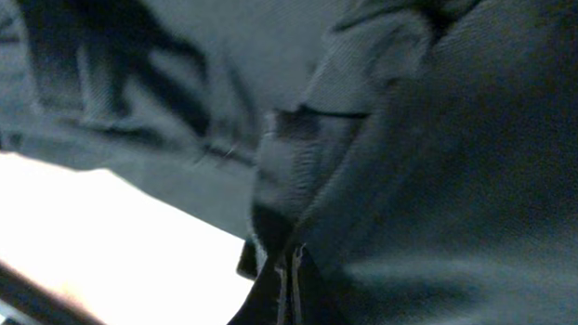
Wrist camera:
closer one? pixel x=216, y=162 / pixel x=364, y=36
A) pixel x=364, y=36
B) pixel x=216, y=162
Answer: A) pixel x=364, y=36
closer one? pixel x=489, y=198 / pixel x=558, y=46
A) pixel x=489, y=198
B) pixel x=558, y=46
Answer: B) pixel x=558, y=46
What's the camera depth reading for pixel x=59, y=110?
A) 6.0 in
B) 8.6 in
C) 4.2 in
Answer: C) 4.2 in
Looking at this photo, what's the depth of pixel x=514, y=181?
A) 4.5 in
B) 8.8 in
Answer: A) 4.5 in
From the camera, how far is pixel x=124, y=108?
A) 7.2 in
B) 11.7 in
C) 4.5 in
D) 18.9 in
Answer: C) 4.5 in
